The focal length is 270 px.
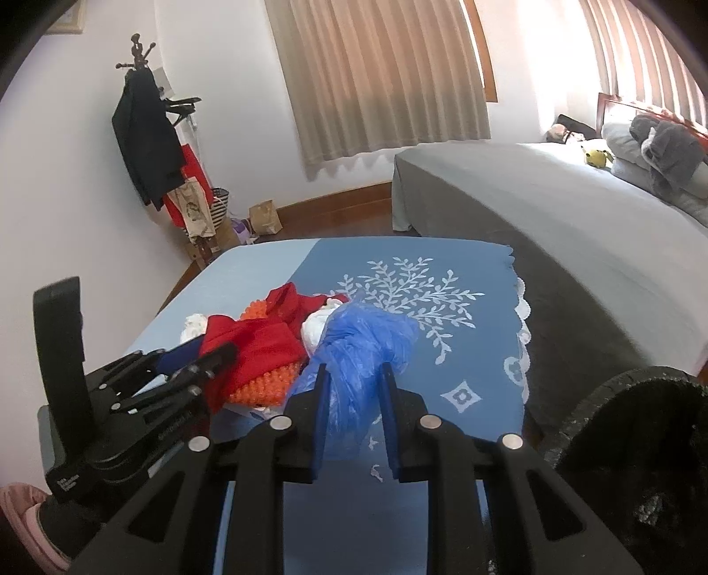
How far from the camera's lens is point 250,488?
4.9 cm

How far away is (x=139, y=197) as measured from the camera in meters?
1.094

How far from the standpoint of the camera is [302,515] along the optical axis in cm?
15.1

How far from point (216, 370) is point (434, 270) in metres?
0.289

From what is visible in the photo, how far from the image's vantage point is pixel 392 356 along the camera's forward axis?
134 millimetres

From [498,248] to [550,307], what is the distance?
0.233m

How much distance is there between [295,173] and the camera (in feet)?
6.356

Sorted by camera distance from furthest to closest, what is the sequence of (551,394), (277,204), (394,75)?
(277,204) → (394,75) → (551,394)

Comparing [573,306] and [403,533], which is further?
[573,306]

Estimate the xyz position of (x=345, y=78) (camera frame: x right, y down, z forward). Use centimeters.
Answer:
(-7.2, -160.4, 146.9)

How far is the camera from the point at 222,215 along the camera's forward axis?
1565mm

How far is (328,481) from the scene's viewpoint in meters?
0.171

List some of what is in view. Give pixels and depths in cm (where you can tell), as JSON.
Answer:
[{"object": "black bin", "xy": [628, 442]}, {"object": "blue bag", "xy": [358, 349], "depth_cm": 13.2}]

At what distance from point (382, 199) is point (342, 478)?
2188 millimetres

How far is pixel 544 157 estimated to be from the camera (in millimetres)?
1016

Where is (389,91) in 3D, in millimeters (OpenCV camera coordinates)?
(247, -1536, 1540)

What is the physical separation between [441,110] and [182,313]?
2.136m
